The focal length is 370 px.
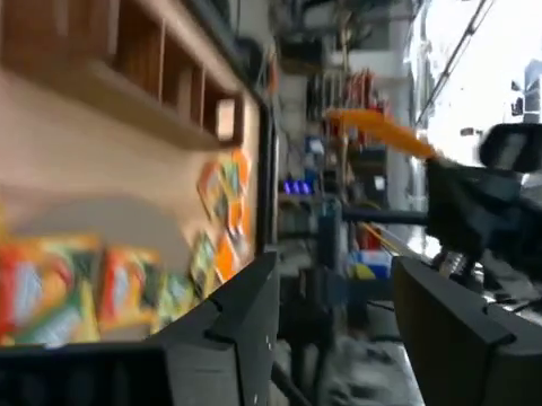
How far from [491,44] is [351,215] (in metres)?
3.639

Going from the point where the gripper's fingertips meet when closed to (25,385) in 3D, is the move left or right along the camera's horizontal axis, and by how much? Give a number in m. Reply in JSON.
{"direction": "left", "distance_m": 0.046}

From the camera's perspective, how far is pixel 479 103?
377.2 centimetres

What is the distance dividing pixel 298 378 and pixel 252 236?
547 millimetres

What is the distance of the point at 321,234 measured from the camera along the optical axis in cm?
107.9

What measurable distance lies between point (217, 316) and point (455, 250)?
10.56 inches

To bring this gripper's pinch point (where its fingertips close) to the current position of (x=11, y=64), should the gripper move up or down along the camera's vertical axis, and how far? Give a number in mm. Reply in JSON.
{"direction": "up", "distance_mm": 97}

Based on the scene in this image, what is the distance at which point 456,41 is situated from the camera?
153.49 inches

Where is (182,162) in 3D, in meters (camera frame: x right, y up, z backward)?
(-0.098, 0.045, -0.421)

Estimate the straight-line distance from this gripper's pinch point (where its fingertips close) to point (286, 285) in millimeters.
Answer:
637

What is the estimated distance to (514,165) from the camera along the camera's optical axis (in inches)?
11.83

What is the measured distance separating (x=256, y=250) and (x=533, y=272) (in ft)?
1.702

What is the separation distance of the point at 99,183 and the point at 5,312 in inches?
4.35

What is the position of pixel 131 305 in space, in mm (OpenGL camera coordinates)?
(-120, -89, -328)

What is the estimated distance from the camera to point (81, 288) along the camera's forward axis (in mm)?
269

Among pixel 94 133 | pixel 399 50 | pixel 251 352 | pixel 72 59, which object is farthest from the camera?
pixel 399 50

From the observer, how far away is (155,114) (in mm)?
299

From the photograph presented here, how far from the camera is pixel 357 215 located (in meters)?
1.140

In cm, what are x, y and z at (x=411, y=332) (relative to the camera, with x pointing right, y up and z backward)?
(3.5, -3.2, -8.8)

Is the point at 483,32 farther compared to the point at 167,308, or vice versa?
the point at 483,32

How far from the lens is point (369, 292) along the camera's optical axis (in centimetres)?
67.5

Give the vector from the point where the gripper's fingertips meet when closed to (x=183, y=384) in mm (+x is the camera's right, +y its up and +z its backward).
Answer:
(-31, -1, 66)

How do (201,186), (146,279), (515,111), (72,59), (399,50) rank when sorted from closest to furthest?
1. (72,59)
2. (146,279)
3. (201,186)
4. (515,111)
5. (399,50)

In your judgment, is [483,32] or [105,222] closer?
[105,222]

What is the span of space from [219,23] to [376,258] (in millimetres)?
1081

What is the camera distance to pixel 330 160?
456.3cm

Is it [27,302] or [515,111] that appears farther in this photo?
[515,111]
